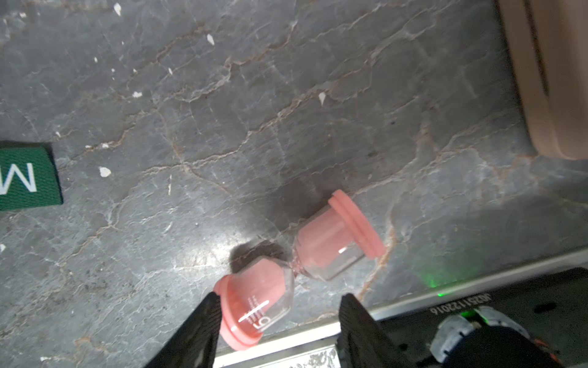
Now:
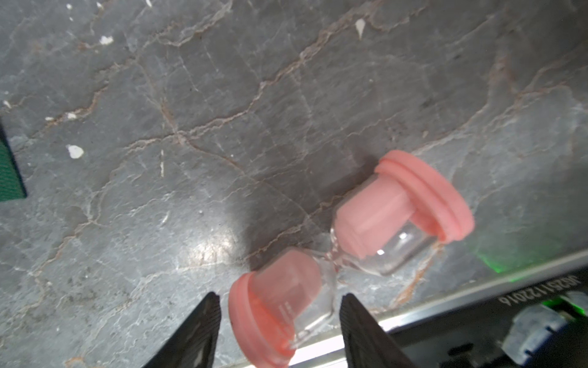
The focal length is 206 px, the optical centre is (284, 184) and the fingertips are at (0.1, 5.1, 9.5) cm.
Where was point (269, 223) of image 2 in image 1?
[249, 236]
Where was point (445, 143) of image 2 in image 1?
[385, 184]
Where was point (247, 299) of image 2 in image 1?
[226, 296]
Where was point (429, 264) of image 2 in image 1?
[375, 277]
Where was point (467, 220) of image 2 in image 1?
[380, 248]
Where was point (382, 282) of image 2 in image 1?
[338, 289]
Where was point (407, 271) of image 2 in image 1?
[357, 282]
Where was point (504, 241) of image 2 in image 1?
[433, 262]
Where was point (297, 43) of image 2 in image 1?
[276, 106]
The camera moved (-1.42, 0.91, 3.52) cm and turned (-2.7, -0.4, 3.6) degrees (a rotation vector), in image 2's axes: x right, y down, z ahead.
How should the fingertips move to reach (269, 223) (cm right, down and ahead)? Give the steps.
In image 1: (249, 236)
Lens distortion: small
Corrected for the turn = (249, 236) rotated by (2.7, 0.4, -3.6) degrees = (254, 228)
Parallax in x = 254 − 269 = -15 px
Pixels from centre = 254 − 284 = -30 px
Depth = (focal length × move right − pixels from centre × move ahead) / parallax = (206 × (-1.42) − (-30) × 3.52) / (-15) = (-292.52 − (-105.6)) / (-15) = -186.92 / (-15) = 12.5 cm
Right of the camera ≈ -0.9 cm
Down from the camera ≈ 2.2 cm
Offset = (right, down, depth) − fingertips = (-0.9, 2.2, 12.5) − (0.1, 5.1, 9.5) = (-1.0, -2.9, 3.0) cm
Between the fingers? no
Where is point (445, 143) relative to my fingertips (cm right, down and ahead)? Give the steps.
In image 1: (385, 184)
Lens distortion: small
Corrected for the turn = (385, 184) rotated by (2.7, 0.4, -3.6) degrees = (386, 168)
Parallax in x = 386 − 445 = -59 px
Pixels from centre = 386 − 284 = 102 px
Depth = (focal length × move right − pixels from centre × move ahead) / parallax = (206 × (-1.42) − 102 × 3.52) / (-59) = (-292.52 − 359.04) / (-59) = -651.56 / (-59) = 11.0 cm
Right of the camera = (x − centre x) × depth / focal length = (445 − 284) × 11.0 / 206 = 8.6 cm
Down from the camera = (y − centre y) × depth / focal length = (143 − 184) × 11.0 / 206 = -2.2 cm
Offset = (right, down, depth) − fingertips = (8.6, -2.2, 11.0) − (0.1, 5.1, 9.5) = (8.5, -7.3, 1.5) cm
Between the fingers? no
